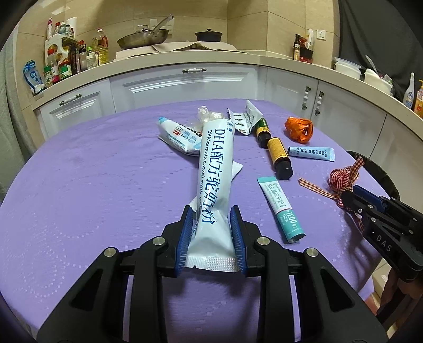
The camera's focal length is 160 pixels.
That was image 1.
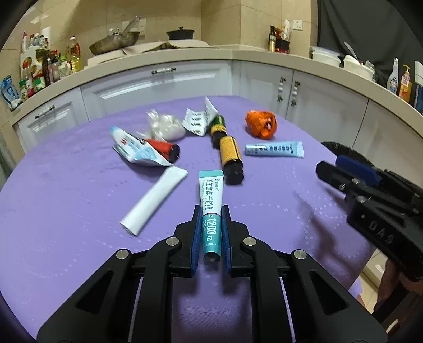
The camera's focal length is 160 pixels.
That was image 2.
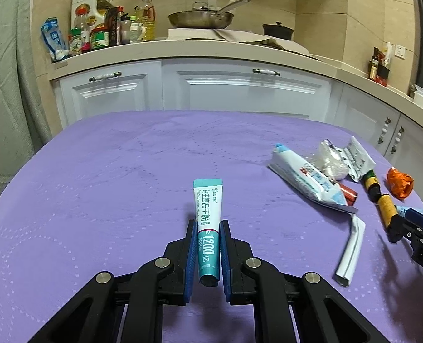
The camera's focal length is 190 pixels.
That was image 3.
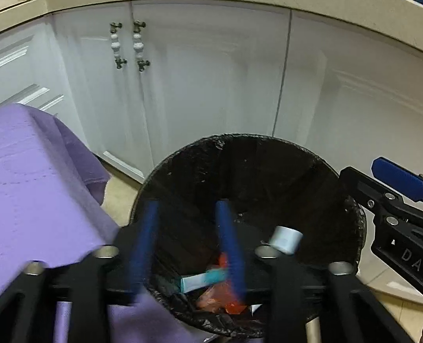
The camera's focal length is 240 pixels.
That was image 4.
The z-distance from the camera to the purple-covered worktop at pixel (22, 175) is 0.19 meters.
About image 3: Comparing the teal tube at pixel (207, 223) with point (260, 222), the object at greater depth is point (260, 222).
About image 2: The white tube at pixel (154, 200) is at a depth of 0.15 meters.
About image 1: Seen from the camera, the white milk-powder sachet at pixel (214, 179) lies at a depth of 0.12 meters.
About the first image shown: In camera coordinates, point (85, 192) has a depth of 0.17 meters.
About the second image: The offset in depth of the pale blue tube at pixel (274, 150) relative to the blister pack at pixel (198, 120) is -0.09 meters.
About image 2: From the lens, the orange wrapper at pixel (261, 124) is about 0.24 meters away.
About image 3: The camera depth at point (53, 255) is 0.12 meters.
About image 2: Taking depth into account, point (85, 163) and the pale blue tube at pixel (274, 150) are 0.29 meters apart.
